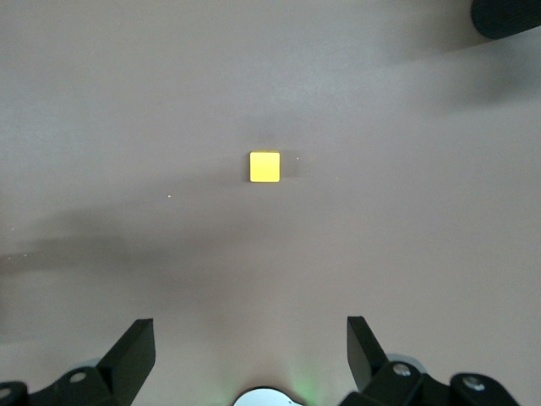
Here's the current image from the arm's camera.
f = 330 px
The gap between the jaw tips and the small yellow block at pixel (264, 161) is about 41 centimetres.
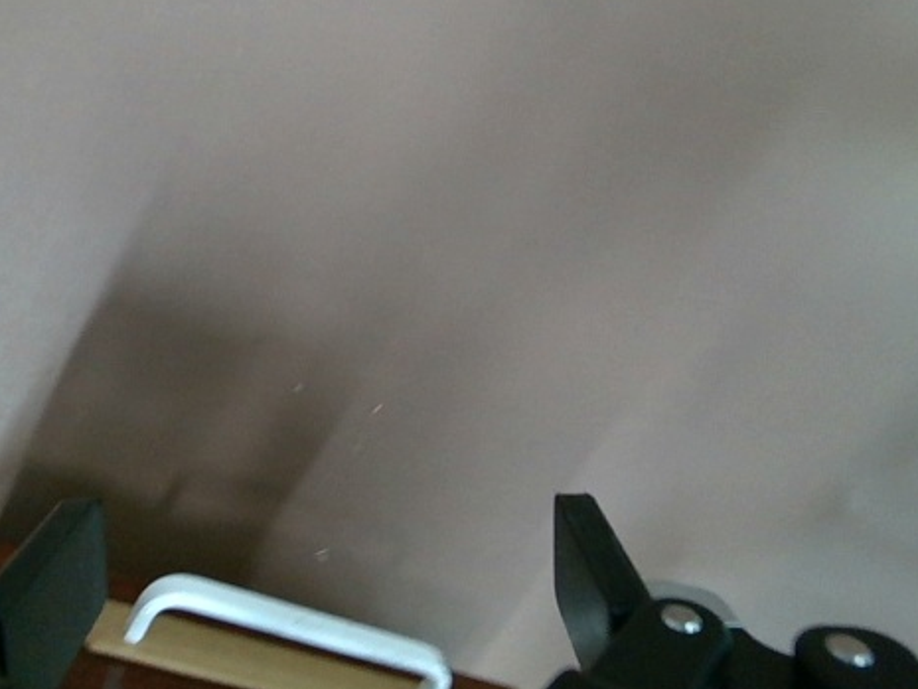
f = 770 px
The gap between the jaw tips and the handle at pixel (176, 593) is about 22 centimetres.
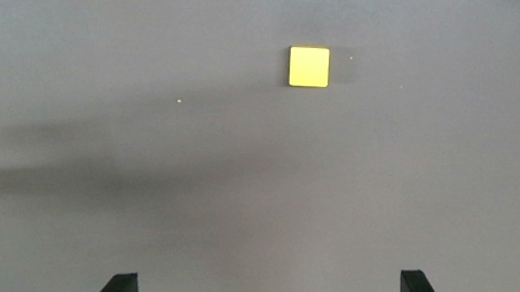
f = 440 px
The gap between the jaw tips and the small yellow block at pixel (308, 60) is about 42 centimetres.
